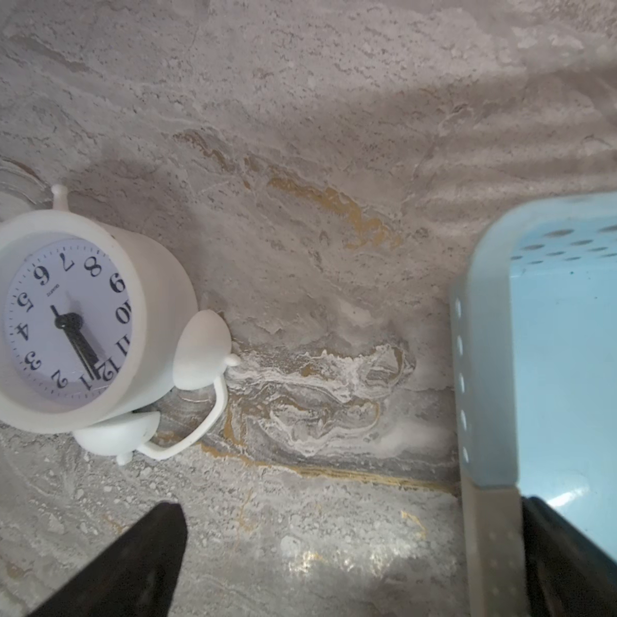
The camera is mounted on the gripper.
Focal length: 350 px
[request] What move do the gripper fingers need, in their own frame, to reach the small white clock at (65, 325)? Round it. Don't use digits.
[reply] twelve centimetres left, two centimetres up, seven centimetres forward
